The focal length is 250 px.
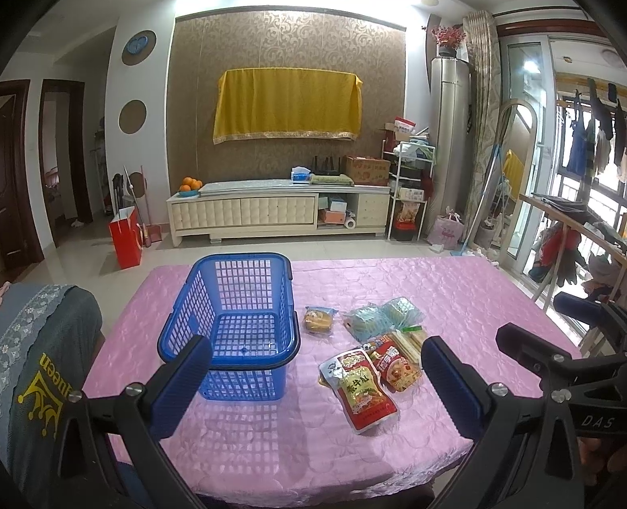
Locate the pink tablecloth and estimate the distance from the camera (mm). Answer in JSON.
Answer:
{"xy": [472, 300], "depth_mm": 554}

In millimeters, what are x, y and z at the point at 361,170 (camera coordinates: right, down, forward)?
(368, -649, 1809)

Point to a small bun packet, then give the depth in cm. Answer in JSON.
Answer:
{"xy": [319, 320], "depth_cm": 45.5}

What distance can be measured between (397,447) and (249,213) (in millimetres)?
1685

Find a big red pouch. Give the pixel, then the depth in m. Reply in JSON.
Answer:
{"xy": [362, 390], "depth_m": 0.315}

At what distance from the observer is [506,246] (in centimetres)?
162.3

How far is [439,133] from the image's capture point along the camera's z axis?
5.504 feet

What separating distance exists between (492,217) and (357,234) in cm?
159.4

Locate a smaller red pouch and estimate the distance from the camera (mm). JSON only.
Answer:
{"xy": [394, 366], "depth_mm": 353}

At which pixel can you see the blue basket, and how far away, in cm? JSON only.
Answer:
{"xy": [235, 322], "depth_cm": 46.3}

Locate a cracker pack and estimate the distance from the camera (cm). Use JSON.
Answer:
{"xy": [410, 342], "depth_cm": 40.4}

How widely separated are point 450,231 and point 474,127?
3.278 ft

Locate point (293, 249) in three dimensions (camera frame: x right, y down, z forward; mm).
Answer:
(-141, -37, 1737)

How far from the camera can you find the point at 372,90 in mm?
1732

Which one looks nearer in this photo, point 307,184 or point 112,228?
point 112,228

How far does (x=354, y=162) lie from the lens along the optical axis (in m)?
1.78

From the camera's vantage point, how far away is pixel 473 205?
5.954ft

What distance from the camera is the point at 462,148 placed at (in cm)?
167.6

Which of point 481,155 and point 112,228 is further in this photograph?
point 481,155

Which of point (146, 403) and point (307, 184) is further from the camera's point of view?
point (307, 184)

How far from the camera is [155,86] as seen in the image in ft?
4.48

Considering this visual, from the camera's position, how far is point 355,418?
0.929ft

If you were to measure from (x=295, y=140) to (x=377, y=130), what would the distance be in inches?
28.24
